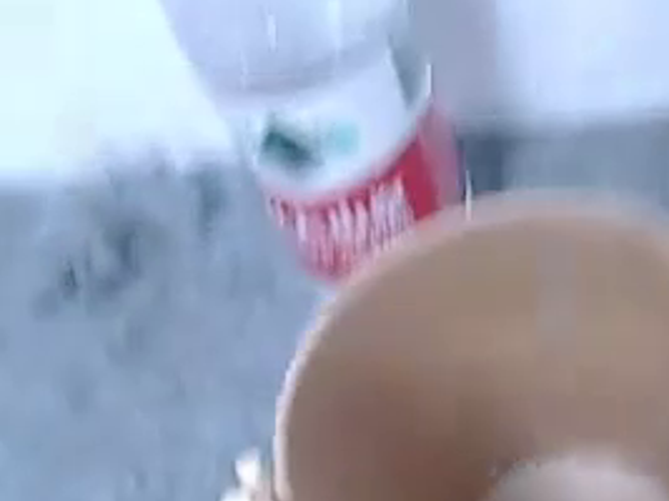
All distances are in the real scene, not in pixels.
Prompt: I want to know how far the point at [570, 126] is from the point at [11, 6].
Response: It comes to 19.0 cm.

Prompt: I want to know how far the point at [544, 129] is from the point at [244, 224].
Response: It comes to 10.3 cm.

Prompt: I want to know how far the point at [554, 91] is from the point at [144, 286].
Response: It comes to 15.0 cm.

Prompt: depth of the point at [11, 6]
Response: 38.9 cm.

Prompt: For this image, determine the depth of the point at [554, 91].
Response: 38.6 cm from the camera.

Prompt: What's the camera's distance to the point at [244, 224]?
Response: 39.1 cm.

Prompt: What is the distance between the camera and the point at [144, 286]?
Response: It's 38.4 cm away.

